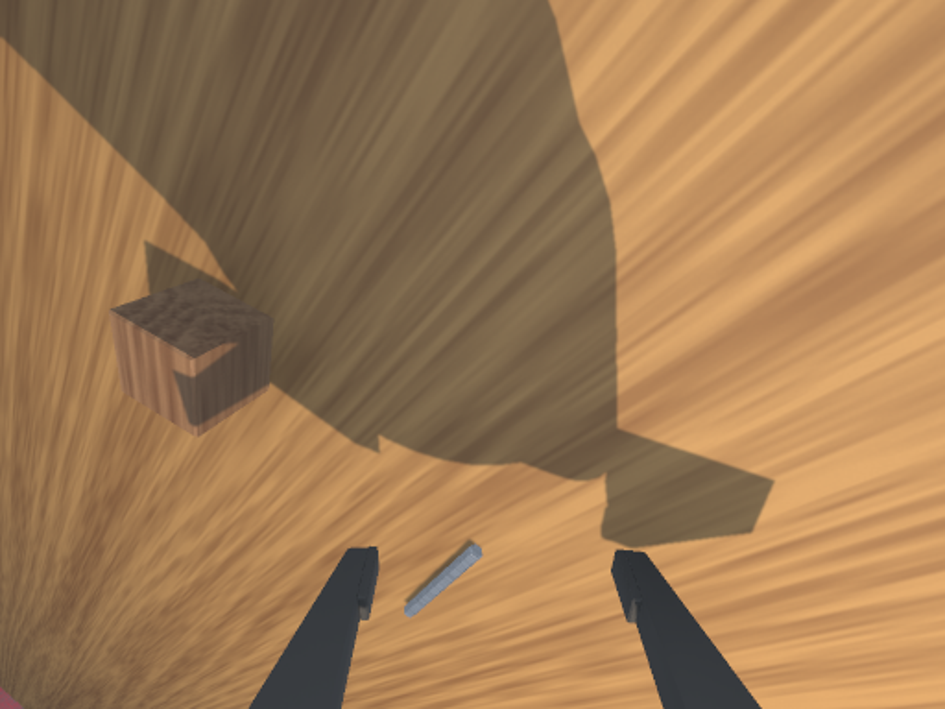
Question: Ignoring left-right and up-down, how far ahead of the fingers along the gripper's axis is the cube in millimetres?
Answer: 24mm.

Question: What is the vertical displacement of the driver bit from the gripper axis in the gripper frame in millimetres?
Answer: Down: 41mm.

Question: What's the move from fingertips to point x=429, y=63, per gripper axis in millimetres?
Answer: Left: 15mm, up: 116mm, forward: 25mm.

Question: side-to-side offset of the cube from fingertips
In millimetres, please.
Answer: Left: 81mm.

